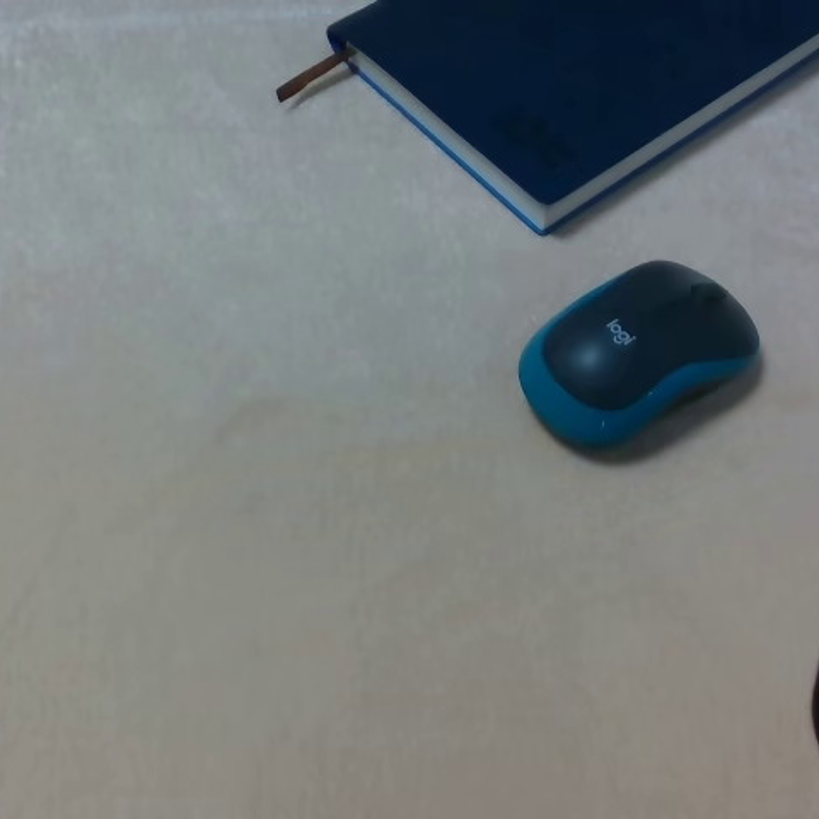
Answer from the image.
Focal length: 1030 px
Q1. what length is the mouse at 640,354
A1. 8.8 centimetres.

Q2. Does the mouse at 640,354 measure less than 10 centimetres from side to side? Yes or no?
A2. Yes.

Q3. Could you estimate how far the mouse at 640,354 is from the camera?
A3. 37.9 centimetres.

